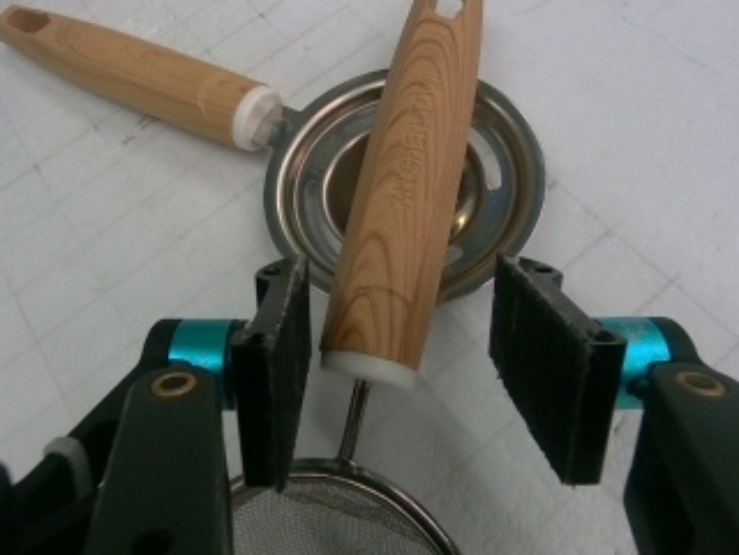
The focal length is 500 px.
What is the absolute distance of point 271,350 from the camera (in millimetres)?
66

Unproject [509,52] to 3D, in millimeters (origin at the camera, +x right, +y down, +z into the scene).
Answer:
(43, -70, 157)

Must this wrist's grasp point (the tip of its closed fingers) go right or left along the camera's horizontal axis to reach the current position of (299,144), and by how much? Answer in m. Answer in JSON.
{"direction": "left", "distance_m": 0.024}

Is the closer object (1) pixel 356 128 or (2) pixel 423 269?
(2) pixel 423 269

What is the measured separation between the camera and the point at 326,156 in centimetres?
13.7

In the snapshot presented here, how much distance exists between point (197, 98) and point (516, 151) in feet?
0.291

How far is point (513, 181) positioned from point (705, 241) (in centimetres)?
5.0

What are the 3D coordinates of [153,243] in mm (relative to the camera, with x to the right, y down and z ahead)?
(-64, -10, 146)

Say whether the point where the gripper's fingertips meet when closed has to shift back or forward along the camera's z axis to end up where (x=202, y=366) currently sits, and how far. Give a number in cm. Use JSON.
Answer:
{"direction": "back", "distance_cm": 4.6}

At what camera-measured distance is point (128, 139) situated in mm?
162

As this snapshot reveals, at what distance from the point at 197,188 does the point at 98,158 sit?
4.0cm

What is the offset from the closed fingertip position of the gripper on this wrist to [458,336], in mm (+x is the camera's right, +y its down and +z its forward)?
(17, 6, 13)

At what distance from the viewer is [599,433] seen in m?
0.069

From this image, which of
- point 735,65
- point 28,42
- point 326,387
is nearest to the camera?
point 326,387

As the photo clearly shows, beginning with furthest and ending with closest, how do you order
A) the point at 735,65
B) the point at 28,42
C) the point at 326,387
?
the point at 28,42 → the point at 735,65 → the point at 326,387

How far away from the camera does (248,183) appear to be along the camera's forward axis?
0.150 m

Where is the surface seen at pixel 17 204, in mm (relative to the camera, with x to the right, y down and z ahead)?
(-114, -24, 157)

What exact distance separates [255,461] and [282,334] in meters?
0.018

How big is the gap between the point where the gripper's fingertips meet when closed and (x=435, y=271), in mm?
15

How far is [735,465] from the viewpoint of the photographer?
0.051 meters

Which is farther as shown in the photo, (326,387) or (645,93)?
(645,93)

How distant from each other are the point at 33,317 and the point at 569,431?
144mm

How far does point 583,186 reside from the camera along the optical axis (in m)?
0.137

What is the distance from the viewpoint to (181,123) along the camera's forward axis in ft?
0.486

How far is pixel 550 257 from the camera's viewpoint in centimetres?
13.0

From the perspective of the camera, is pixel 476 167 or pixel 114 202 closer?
pixel 476 167

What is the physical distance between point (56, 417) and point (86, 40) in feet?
0.386
